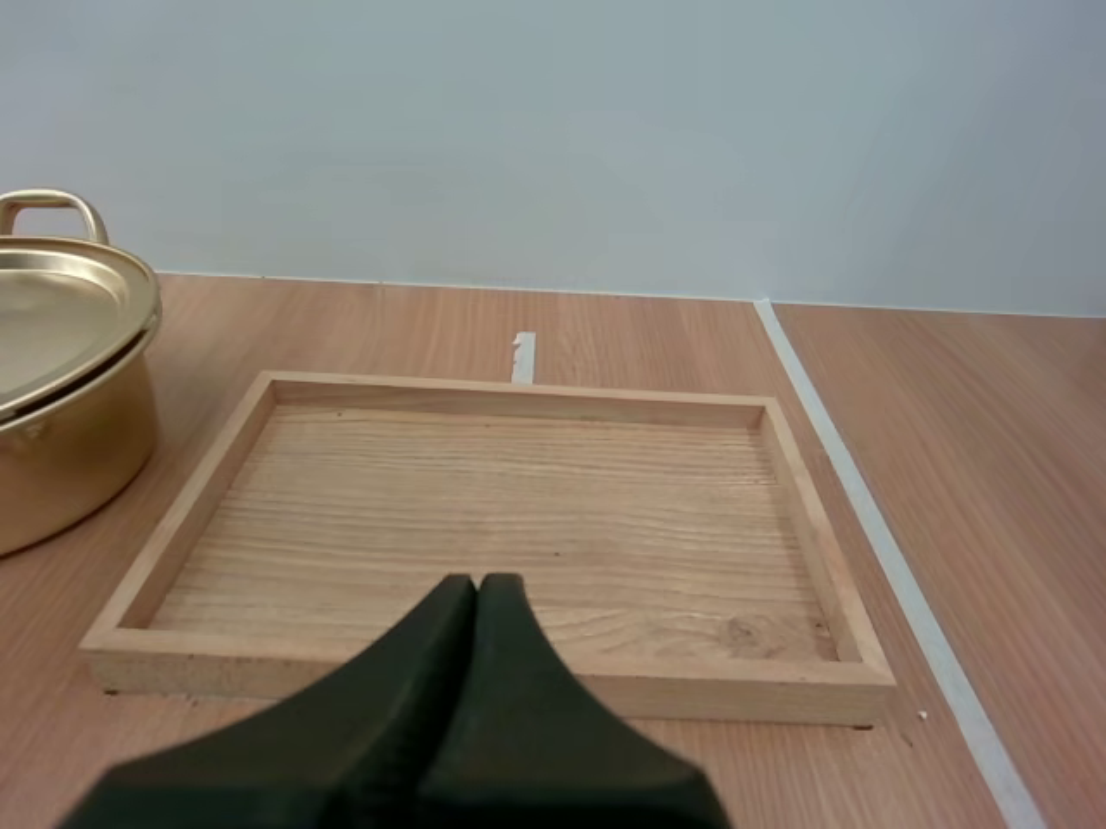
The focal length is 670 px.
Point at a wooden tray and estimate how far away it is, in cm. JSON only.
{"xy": [662, 522], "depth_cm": 28.7}
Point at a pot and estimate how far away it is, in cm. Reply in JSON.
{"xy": [78, 297], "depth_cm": 29.1}
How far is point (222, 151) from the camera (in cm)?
40.9
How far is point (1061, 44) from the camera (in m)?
0.37
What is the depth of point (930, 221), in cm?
43.4
